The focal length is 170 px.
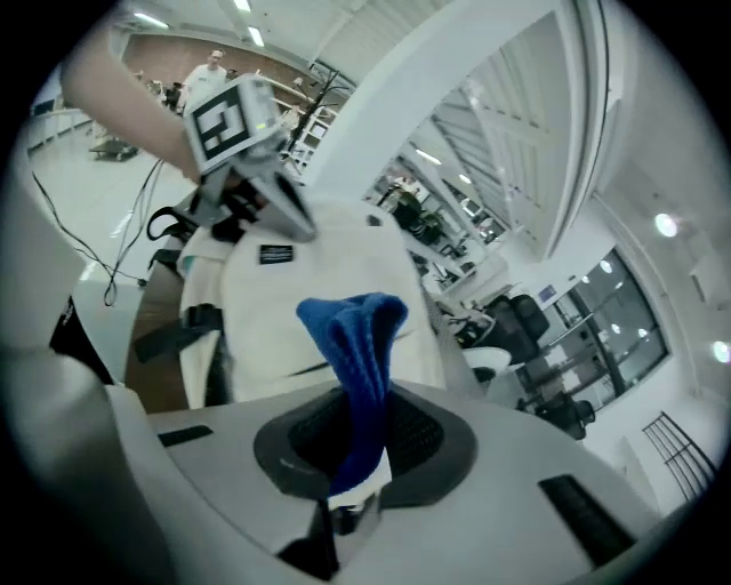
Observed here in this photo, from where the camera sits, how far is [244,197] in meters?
0.150

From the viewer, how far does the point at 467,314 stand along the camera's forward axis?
1013 millimetres

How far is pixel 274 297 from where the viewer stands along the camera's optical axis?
16.9 cm

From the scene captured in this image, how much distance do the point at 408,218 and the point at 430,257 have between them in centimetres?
41.1

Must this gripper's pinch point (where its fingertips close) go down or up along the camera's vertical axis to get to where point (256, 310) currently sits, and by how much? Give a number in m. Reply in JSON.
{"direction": "up", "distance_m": 0.036}

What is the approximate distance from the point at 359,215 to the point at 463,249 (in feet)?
7.317

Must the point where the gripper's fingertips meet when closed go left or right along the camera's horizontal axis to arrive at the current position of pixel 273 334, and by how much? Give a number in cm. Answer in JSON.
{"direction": "left", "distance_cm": 8.9}

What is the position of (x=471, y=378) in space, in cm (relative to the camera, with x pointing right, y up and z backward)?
(34.3, -29.0, -50.4)

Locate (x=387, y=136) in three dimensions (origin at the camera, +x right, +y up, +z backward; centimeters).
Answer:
(6.2, 57.4, -49.6)

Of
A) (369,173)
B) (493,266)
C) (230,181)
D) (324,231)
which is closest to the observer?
(230,181)

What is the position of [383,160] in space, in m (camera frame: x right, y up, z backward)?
(0.049, 0.524, -0.575)

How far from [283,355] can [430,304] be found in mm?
577

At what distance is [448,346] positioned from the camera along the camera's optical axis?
1.756 ft

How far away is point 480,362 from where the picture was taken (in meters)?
0.749

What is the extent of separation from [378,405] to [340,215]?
0.259 m

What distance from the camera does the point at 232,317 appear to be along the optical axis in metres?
0.145

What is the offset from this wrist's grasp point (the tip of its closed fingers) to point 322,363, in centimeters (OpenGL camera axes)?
(-4.1, -1.8, -5.7)

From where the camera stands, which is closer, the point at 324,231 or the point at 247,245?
the point at 247,245

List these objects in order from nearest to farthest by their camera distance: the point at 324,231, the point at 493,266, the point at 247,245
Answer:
1. the point at 247,245
2. the point at 324,231
3. the point at 493,266

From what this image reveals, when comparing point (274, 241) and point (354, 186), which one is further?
point (354, 186)

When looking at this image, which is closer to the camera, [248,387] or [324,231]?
[248,387]

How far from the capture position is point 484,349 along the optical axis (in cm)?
74.8

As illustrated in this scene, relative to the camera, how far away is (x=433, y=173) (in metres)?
0.771

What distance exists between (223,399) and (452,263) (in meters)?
2.189

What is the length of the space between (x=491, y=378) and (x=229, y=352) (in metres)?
1.101

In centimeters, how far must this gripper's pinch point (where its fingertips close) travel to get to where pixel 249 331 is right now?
12.0

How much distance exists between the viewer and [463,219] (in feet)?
3.887
